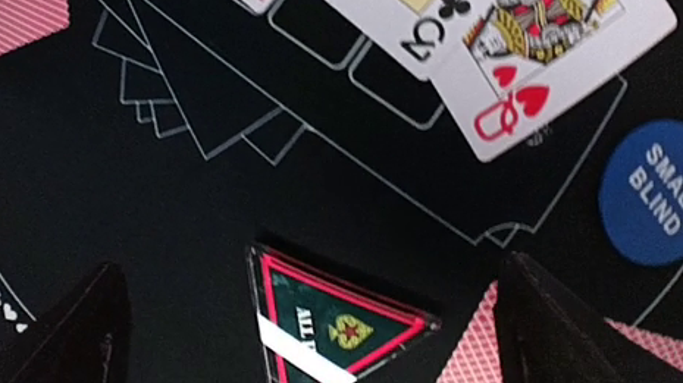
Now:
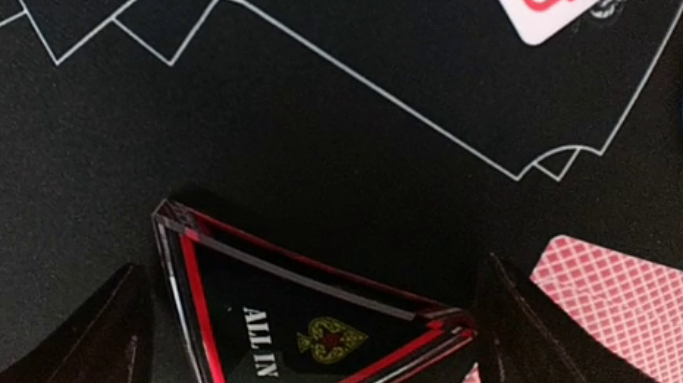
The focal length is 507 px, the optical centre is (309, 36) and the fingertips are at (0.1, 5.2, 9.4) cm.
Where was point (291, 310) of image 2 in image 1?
[325, 310]
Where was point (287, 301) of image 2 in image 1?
[323, 304]
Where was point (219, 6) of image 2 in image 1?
[303, 134]
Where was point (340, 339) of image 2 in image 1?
[355, 331]
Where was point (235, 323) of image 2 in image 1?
[291, 318]
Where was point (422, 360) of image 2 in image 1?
[410, 347]
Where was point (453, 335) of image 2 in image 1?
[430, 330]
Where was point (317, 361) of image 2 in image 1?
[342, 347]
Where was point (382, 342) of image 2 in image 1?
[383, 334]
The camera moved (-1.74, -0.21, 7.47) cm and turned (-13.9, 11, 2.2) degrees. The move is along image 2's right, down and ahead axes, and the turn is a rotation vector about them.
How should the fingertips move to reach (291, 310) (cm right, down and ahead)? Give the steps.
Match in image 1: (325, 310)
Lens distortion: too large to triangulate
Depth: about 9.0 cm
Right of the camera: about -0.4 cm
Down from the camera: about 5.4 cm
From the fingertips = (right, down, depth) - fingertips = (-0.4, 5.4, 9.0) - (0.1, 5.2, 9.4) = (-0.5, 0.2, -0.4) cm
If I closed now, would that point be between the fingertips? yes
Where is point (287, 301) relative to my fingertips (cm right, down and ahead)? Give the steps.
Match in image 1: (323, 304)
Lens distortion: too large to triangulate
Depth: about 9.0 cm
Right of the camera: about -0.4 cm
Down from the camera: about 5.2 cm
From the fingertips = (right, down, depth) - fingertips = (-0.4, 5.2, 9.0) - (0.1, 5.2, 9.4) = (-0.5, 0.0, -0.4) cm
If I closed now, would that point be between the fingertips? yes
